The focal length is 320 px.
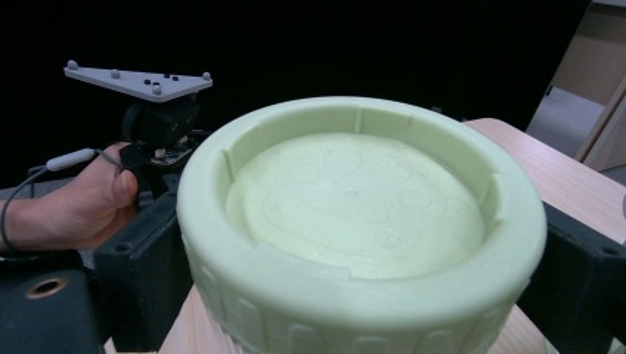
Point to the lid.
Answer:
(355, 221)

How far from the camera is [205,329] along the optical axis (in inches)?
9.80

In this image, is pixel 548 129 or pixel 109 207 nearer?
pixel 109 207

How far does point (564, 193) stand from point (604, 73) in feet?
4.308

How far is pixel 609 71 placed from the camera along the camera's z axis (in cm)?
126.2

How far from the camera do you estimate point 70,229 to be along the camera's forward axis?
239mm

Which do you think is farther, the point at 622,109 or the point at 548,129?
the point at 548,129

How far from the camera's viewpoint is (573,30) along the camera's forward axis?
3.334ft

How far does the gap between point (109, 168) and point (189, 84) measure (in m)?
0.088

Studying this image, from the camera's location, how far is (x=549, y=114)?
186.8 centimetres

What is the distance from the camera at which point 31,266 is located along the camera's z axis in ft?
0.889

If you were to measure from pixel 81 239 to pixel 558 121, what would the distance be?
222.9 cm

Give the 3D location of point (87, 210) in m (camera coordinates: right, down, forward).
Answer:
(-0.160, 0.024, 0.228)

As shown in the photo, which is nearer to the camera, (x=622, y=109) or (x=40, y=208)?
(x=40, y=208)

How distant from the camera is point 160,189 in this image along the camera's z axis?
0.771 ft

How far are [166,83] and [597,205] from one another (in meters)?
0.470

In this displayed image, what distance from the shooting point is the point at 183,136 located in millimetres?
260

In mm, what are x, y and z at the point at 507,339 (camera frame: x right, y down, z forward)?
(151, 127, 248)
